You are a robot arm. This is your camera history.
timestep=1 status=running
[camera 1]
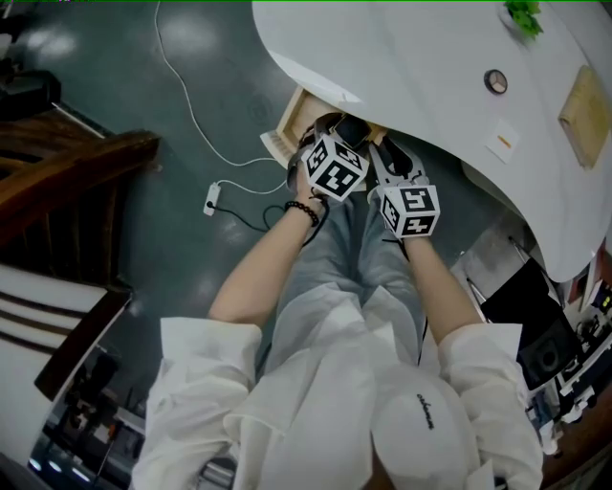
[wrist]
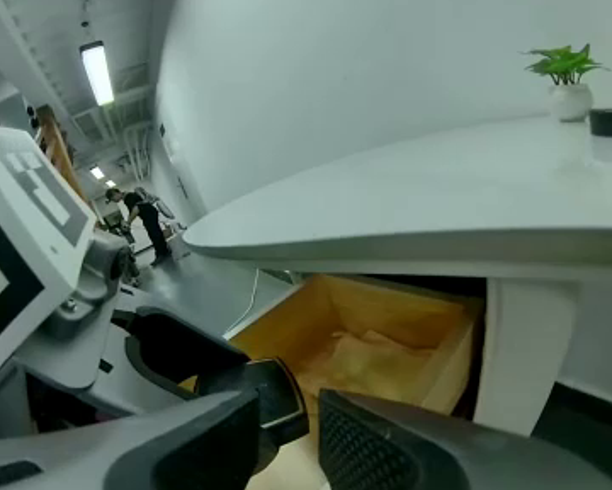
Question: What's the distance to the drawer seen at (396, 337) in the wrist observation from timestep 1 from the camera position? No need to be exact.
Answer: 29 centimetres.

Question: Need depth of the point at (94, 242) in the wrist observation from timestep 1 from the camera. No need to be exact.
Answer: The depth is 10 centimetres.

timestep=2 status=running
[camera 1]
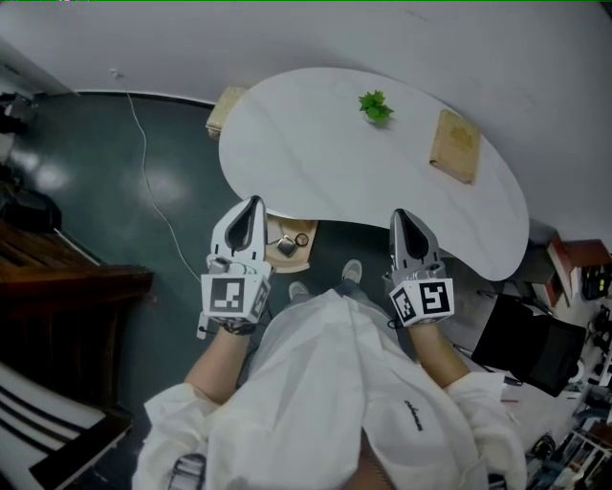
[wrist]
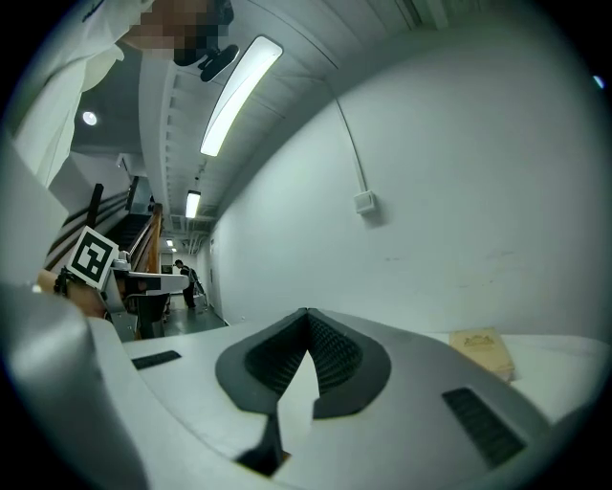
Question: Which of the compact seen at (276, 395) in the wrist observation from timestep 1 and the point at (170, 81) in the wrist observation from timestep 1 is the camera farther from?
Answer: The point at (170, 81) in the wrist observation from timestep 1 is deeper.

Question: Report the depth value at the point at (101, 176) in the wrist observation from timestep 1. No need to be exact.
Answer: Approximately 413 centimetres.

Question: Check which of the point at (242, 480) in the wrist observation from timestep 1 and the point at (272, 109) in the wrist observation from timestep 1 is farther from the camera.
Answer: the point at (272, 109) in the wrist observation from timestep 1

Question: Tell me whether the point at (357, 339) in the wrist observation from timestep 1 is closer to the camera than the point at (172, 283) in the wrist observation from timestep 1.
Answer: yes

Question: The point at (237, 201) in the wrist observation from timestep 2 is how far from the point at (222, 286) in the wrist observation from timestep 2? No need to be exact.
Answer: I'd say 168 centimetres.

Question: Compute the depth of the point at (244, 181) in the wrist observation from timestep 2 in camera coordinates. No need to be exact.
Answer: About 194 centimetres from the camera.

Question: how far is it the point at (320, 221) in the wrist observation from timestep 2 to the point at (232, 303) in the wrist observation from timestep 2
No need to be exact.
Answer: About 217 centimetres, straight-line.

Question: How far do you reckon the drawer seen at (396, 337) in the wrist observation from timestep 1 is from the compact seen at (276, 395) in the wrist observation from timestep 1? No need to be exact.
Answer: roughly 20 centimetres

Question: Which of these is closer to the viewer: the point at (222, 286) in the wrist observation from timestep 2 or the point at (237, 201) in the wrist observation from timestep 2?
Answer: The point at (237, 201) in the wrist observation from timestep 2 is closer to the camera.

